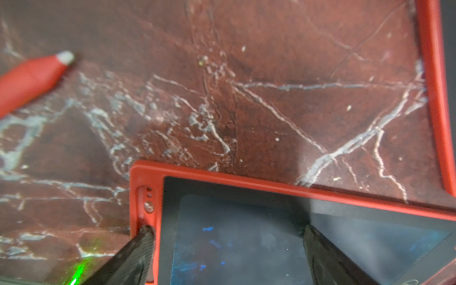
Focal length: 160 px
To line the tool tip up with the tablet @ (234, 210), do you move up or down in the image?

up

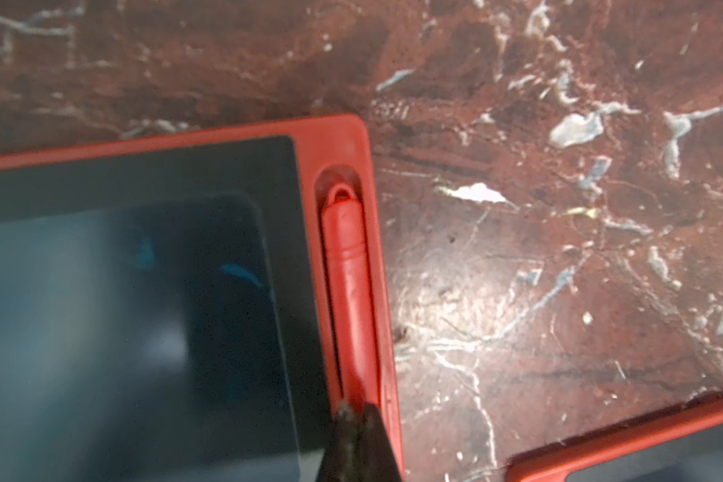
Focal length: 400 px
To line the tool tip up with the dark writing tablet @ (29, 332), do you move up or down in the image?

up

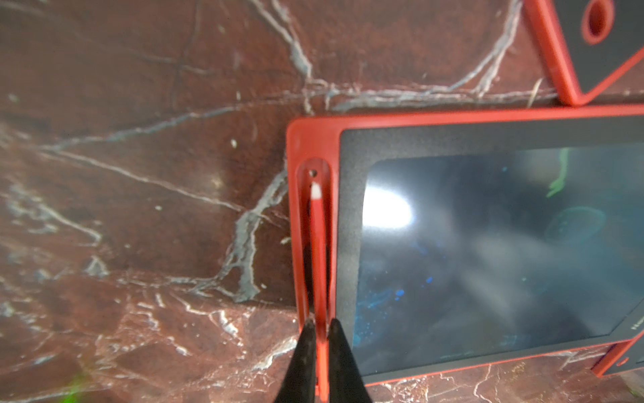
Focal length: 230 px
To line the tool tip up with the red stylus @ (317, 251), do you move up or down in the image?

up

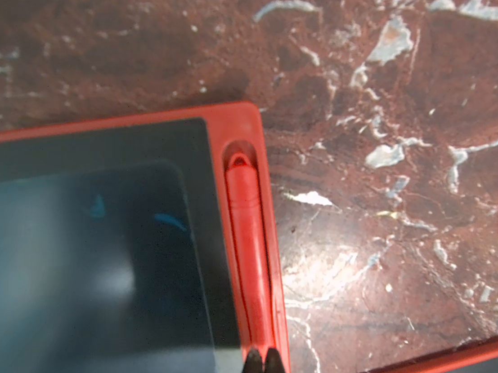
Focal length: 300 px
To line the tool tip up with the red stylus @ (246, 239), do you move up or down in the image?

up

